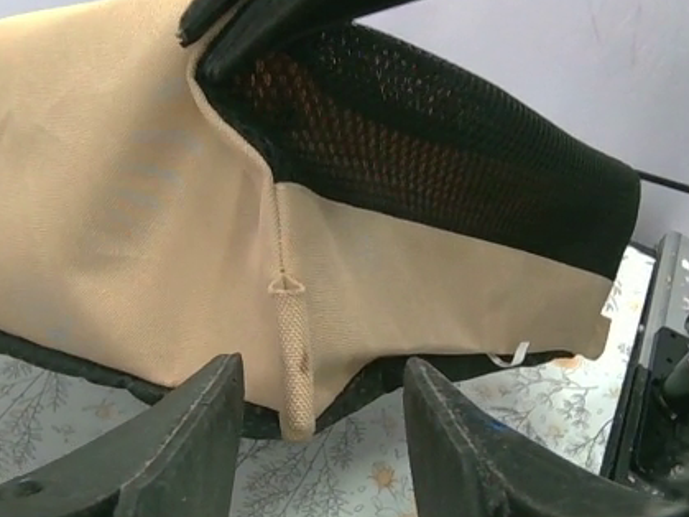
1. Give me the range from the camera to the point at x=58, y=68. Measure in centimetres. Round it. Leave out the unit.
21
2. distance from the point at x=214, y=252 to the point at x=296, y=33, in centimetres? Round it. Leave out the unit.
7
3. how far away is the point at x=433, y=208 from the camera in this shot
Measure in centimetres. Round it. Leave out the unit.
25
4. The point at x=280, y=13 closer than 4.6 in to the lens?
No
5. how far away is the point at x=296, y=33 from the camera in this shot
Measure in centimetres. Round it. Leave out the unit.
18
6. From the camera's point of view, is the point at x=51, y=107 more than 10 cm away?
Yes
